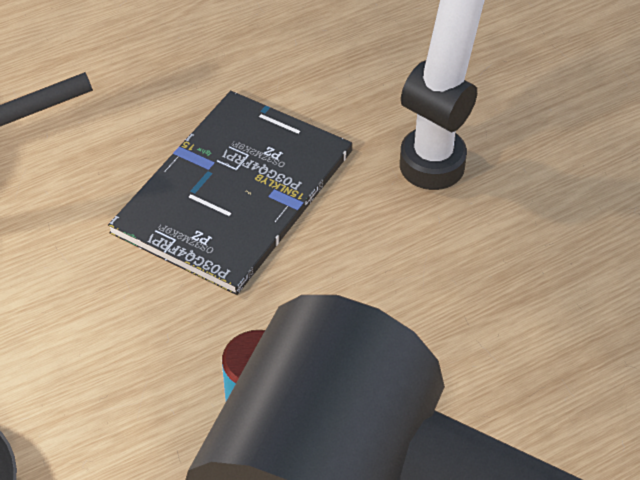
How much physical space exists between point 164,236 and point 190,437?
25.0 centimetres

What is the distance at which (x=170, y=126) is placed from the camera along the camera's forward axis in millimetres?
1586

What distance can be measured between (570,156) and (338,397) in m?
1.008

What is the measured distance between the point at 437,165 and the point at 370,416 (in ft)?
3.000

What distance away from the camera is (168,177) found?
151.4 cm

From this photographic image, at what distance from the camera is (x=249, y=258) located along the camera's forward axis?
1439 millimetres

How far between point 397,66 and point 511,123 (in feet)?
0.542

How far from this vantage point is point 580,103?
5.290 ft

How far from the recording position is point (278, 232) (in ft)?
4.798

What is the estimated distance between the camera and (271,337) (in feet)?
2.113

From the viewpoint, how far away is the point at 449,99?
1420mm

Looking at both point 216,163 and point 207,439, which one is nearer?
point 207,439

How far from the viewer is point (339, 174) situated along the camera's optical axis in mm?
1537

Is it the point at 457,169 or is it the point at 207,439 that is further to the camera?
the point at 457,169

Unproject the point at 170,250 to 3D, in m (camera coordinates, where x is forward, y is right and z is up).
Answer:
(1.446, -0.162, -0.011)

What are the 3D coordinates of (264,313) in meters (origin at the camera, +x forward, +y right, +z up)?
(1.410, -0.059, -0.078)

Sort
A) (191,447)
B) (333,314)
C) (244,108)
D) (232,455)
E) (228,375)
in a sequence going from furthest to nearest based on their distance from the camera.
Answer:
(244,108) → (191,447) → (228,375) → (333,314) → (232,455)
